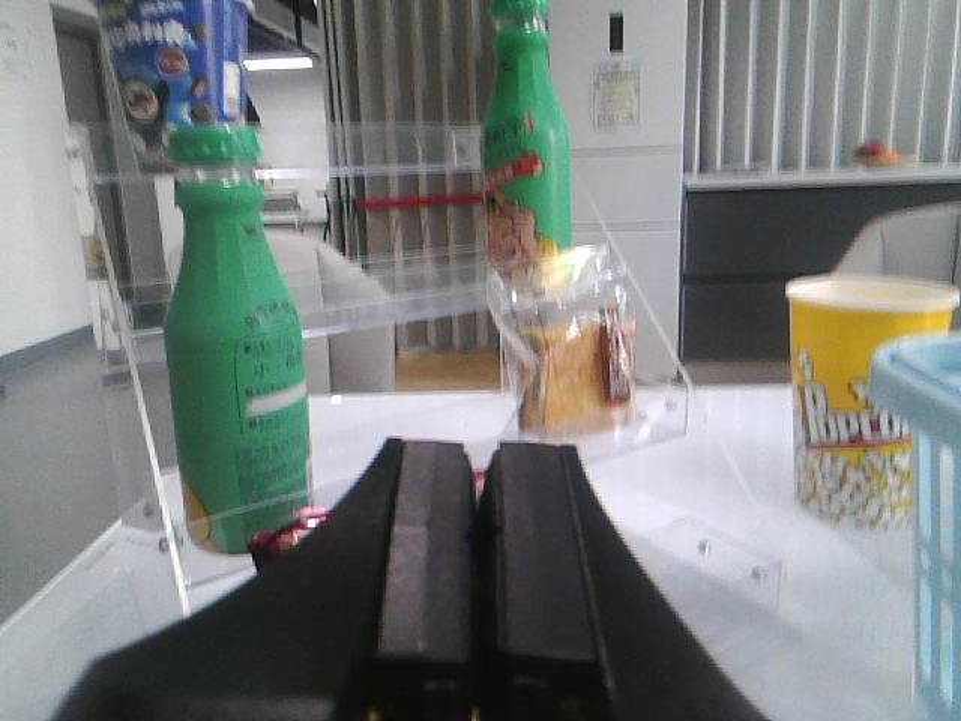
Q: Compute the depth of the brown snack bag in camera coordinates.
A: 487 mm.
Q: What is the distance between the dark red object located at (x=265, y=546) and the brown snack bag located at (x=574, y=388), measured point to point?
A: 229 mm.
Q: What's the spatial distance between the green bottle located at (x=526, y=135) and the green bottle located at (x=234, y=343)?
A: 258 mm.
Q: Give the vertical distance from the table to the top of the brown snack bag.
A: 176 mm.
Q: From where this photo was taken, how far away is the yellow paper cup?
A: 564 mm.
